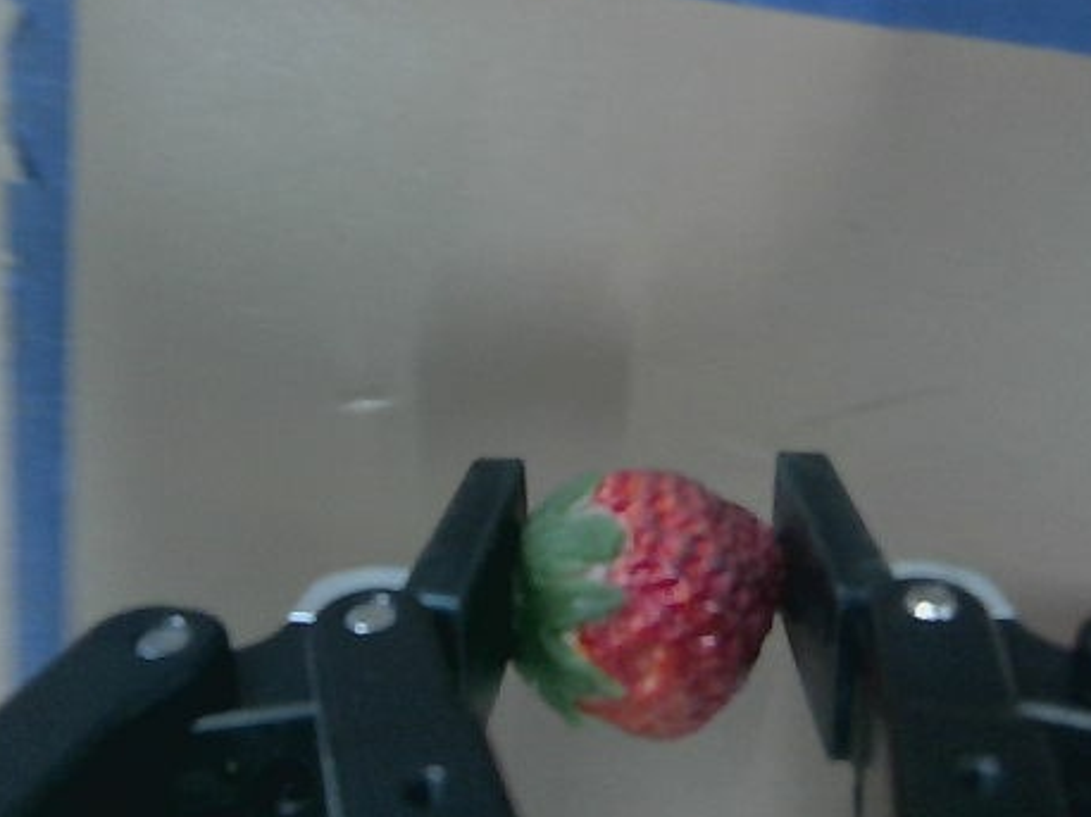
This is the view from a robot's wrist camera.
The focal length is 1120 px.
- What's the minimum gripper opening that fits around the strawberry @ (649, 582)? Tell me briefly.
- About 0.031 m across.
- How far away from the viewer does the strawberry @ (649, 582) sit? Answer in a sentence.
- It's about 0.131 m away.
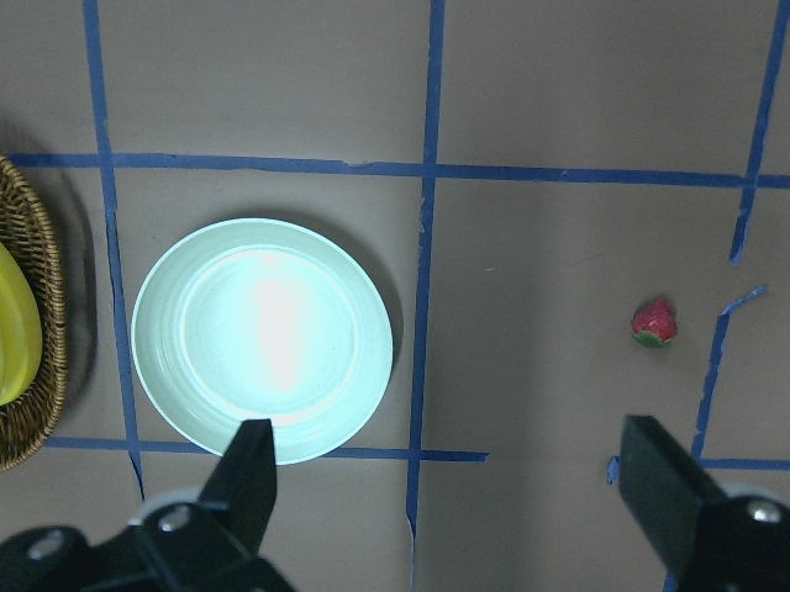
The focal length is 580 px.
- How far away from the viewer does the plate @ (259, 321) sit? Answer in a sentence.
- It's about 0.451 m away.
